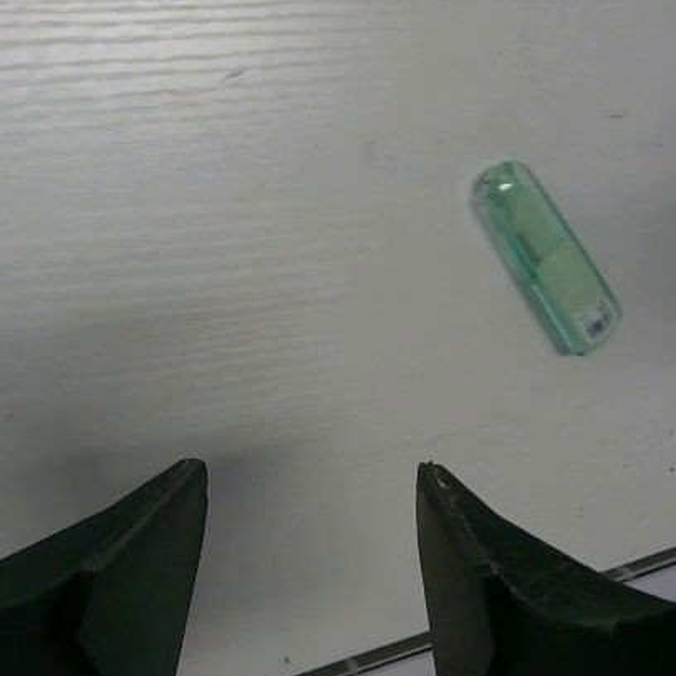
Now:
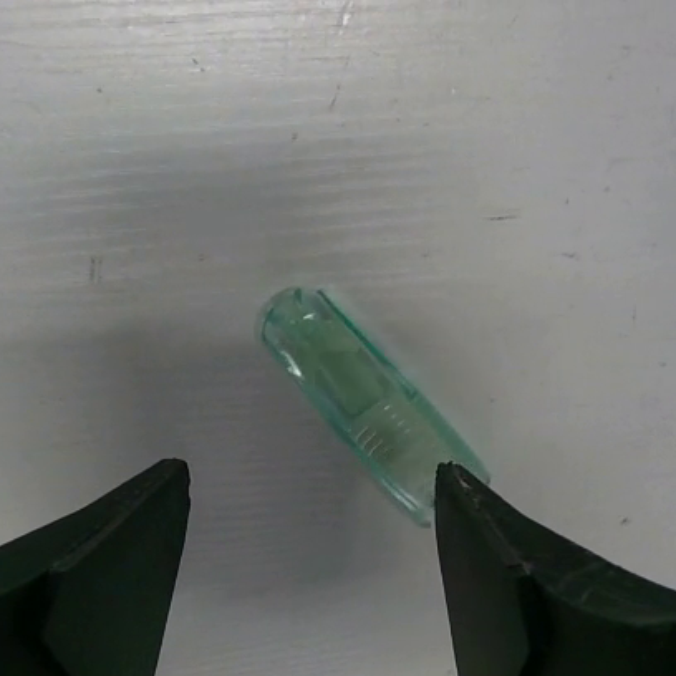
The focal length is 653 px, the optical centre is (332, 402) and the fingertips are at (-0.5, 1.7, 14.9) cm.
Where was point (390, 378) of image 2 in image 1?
[561, 230]
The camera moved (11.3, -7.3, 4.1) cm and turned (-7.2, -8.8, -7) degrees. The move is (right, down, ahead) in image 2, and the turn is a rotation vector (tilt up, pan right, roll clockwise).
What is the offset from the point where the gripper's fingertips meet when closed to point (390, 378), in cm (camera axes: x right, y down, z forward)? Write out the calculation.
In image 1: (561, 230)
Lens distortion: small
Corrected for the turn = (561, 230) rotated by (7.2, 8.8, 7) degrees = (721, 162)
Parallax in x = 721 - 390 = 331 px
Pixels from centre = 721 - 332 = 389 px
Depth = (focal length * move right - pixels from centre * move ahead) / parallax = (653 * 11.3 - 389 * 4.1) / 331 = (7378.9 - 1594.9) / 331 = 5784 / 331 = 17.5 cm
Right of the camera = (x - centre x) * depth / focal length = (390 - 332) * 17.5 / 653 = 1.6 cm
Down from the camera = (y - centre y) * depth / focal length = (378 - 402) * 17.5 / 653 = -0.6 cm
From the fingertips = (right, down, depth) - fingertips = (1.6, -0.6, 17.5) - (-0.5, 1.7, 14.9) = (2.1, -2.3, 2.6) cm
Between the fingers? no
